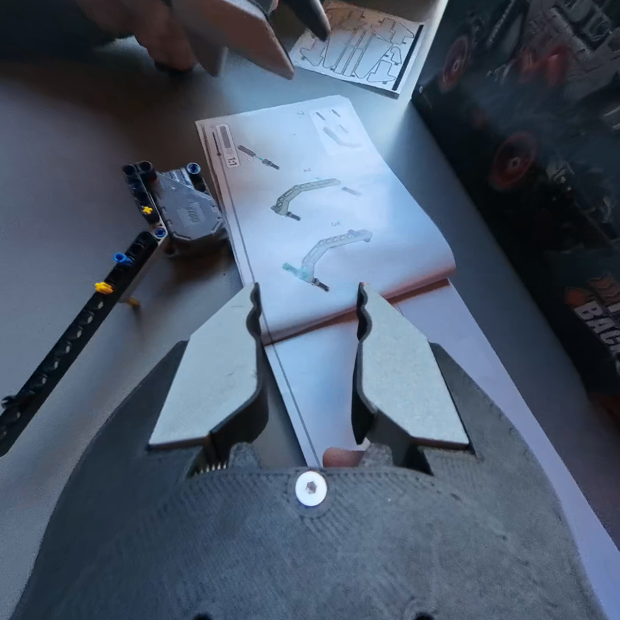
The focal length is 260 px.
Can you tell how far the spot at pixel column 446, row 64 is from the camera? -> Somewhere near 187 millimeters.
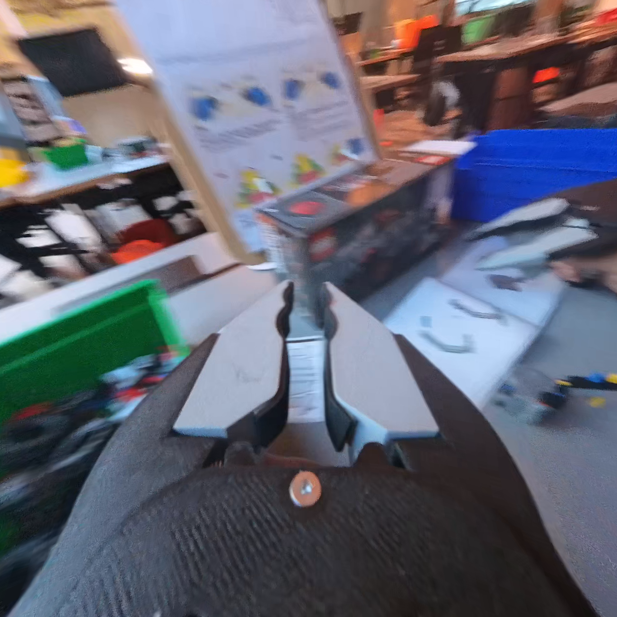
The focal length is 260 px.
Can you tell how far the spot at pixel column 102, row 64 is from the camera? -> Somewhere near 1026 millimeters.
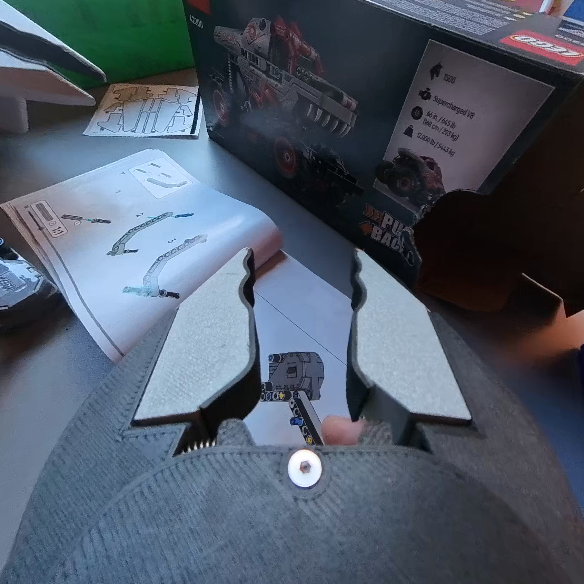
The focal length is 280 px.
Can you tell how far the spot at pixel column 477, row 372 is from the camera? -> Somewhere near 72 millimeters.
